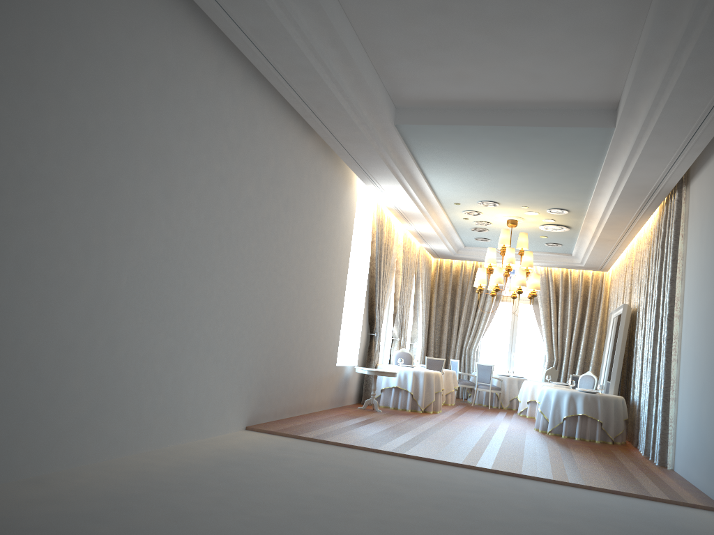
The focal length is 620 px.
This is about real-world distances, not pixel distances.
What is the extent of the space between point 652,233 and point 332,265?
5.84 metres

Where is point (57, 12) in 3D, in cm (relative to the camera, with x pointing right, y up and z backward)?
(-210, 179, -434)

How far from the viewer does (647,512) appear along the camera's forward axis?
585cm

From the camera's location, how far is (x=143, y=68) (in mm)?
5299

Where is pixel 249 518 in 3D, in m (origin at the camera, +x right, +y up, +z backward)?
(-0.72, -1.68, -4.13)

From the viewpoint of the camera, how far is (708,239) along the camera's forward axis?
7848mm

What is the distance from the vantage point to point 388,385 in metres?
12.5

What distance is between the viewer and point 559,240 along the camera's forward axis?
15251 mm

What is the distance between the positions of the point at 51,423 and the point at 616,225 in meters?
10.5

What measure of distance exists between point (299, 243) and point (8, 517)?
582cm

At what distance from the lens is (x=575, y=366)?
17.5 m

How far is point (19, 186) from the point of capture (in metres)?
4.16

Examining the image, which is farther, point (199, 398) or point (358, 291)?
point (358, 291)

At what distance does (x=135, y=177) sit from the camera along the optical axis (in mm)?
5313

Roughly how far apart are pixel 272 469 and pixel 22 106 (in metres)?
3.65

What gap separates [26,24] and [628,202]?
910 cm

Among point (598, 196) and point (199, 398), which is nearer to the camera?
point (199, 398)

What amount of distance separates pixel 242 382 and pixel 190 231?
228 cm

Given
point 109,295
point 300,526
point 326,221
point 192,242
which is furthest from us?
point 326,221

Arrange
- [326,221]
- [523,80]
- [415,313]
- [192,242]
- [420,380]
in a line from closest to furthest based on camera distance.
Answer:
[192,242], [523,80], [326,221], [420,380], [415,313]

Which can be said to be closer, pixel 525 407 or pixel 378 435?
pixel 378 435

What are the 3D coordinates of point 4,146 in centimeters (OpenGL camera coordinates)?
(-229, 79, -402)

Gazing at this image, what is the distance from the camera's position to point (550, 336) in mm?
17483
